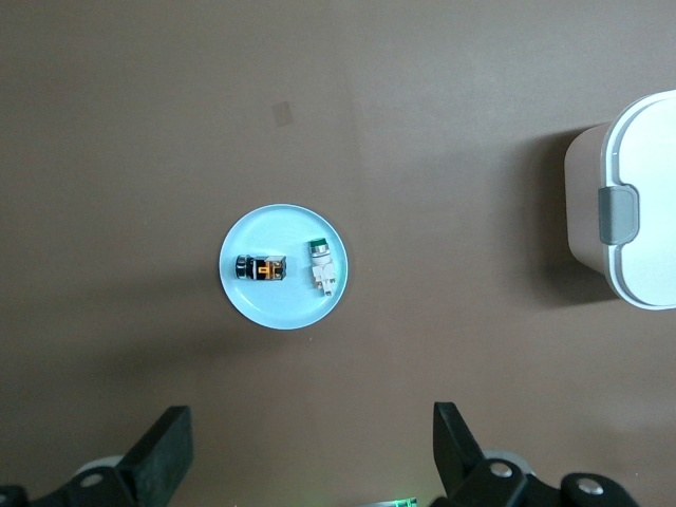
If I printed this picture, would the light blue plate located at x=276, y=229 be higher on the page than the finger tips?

Yes.

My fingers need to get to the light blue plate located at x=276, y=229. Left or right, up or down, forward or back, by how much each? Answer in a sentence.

Your fingertips get to the light blue plate located at x=276, y=229 if you move the hand 0.085 metres to the left, 0.065 metres up and 0.434 metres forward.

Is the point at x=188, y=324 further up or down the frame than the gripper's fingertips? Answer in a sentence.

The point at x=188, y=324 is further up in the frame.

